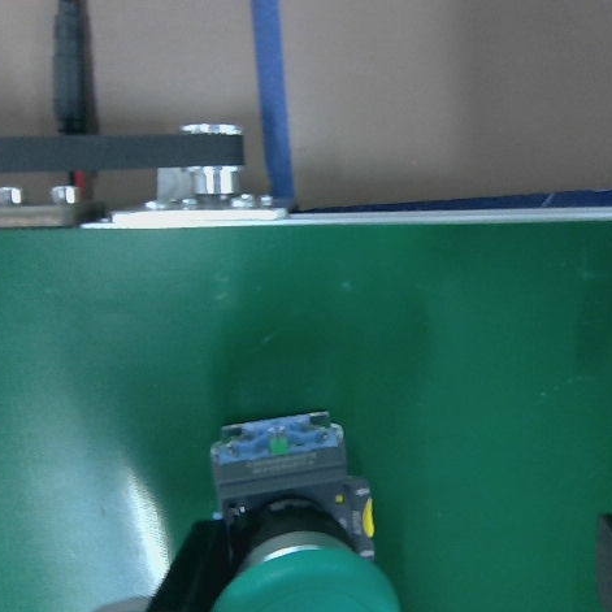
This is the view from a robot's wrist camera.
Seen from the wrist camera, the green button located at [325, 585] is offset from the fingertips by 2.0 cm to the left.
